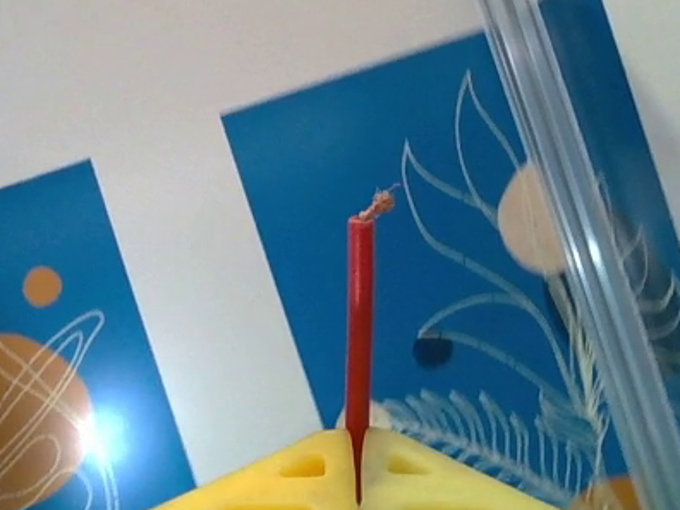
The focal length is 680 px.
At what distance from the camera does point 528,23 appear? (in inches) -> Somewhere near 22.5 inches.
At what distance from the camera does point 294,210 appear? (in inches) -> Somewhere near 24.0 inches.
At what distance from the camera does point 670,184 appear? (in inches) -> Somewhere near 18.0 inches.
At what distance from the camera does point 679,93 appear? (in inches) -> Somewhere near 16.3 inches.
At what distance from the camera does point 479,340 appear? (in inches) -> Somewhere near 24.1 inches.
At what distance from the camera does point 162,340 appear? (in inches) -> Somewhere near 24.1 inches.
